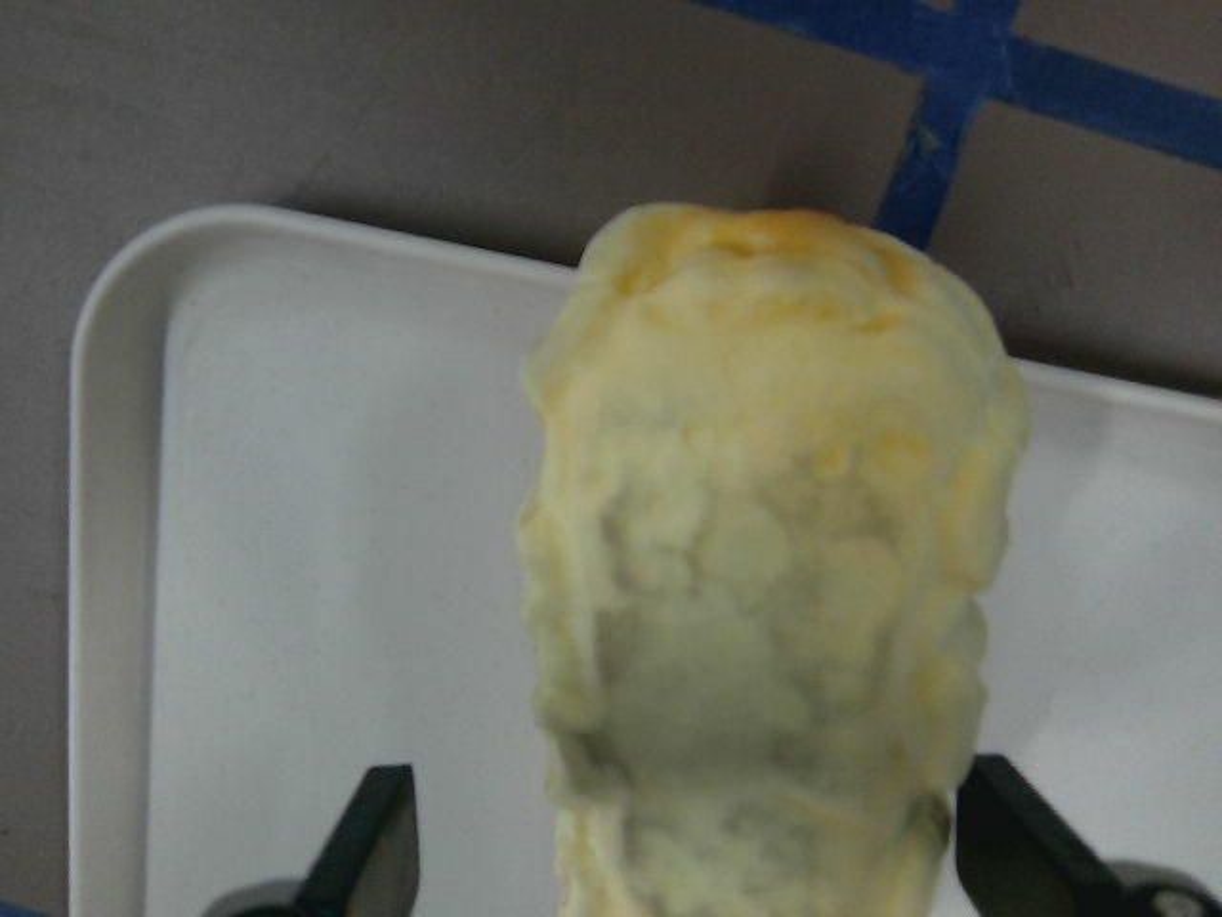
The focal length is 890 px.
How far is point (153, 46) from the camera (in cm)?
15.0
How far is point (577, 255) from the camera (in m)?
0.15
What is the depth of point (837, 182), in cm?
14.8
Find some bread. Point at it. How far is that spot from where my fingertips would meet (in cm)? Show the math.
Where the fingertips would meet: at (680, 778), depth ~ 16.0 cm
Bread: at (783, 409), depth ~ 10.8 cm
Forward = object depth - fingertip depth = 10.8 - 16.0 = -5.2 cm
Right of the fingertips ~ 0.9 cm
Down from the fingertips ~ -6.4 cm
Distance = sqrt(forward**2 + right**2 + down**2) = sqrt((-5.2)**2 + 0.9**2 + (-6.4)**2) = 8.3 cm
